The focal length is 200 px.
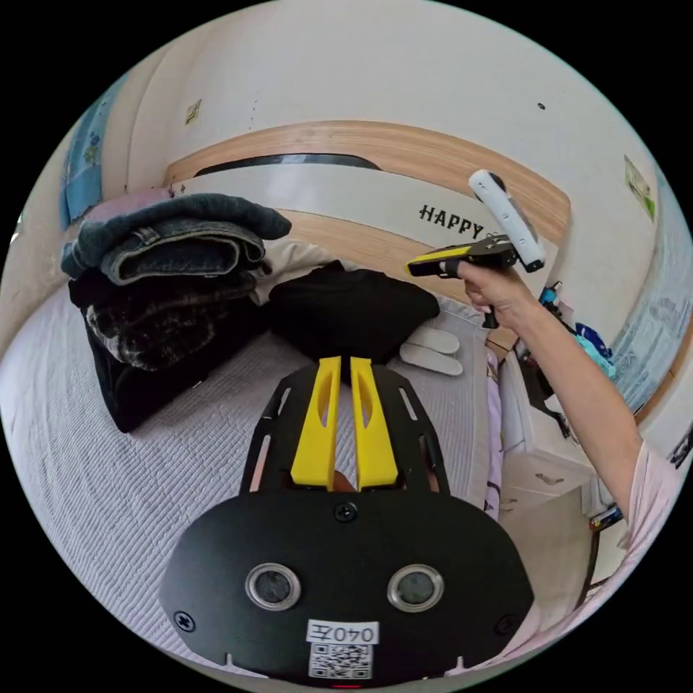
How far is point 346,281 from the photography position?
0.534m
